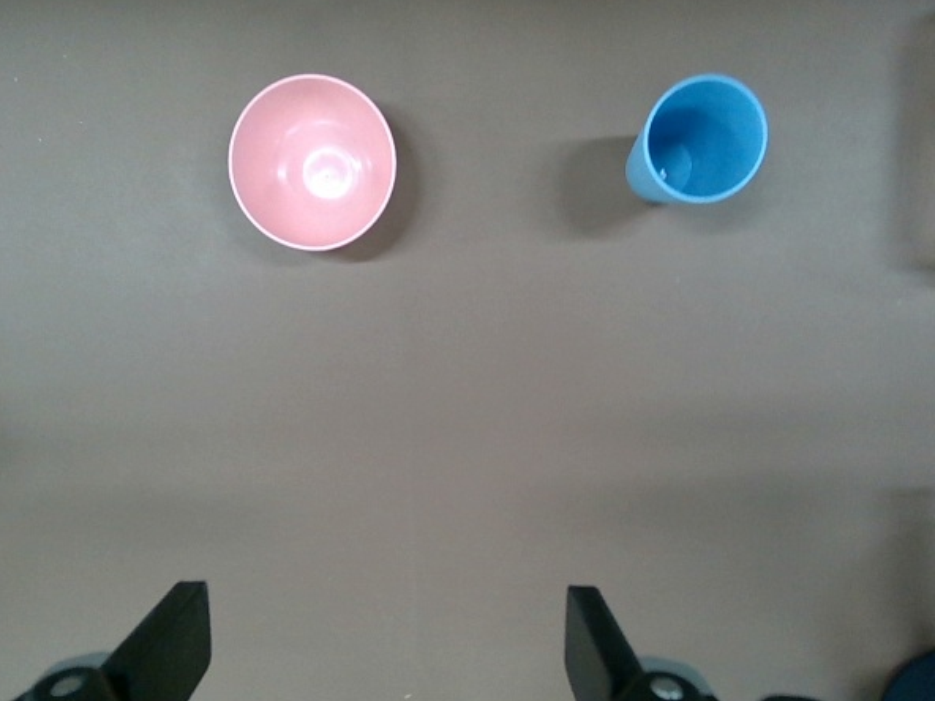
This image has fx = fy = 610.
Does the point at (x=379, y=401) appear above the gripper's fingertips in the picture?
yes
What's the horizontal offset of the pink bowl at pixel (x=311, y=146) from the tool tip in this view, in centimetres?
9.0 centimetres to the left
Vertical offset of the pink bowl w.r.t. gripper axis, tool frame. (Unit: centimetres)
21.4 centimetres up
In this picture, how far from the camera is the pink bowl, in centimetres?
52.1 centimetres
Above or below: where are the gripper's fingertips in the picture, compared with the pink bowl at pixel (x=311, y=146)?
below
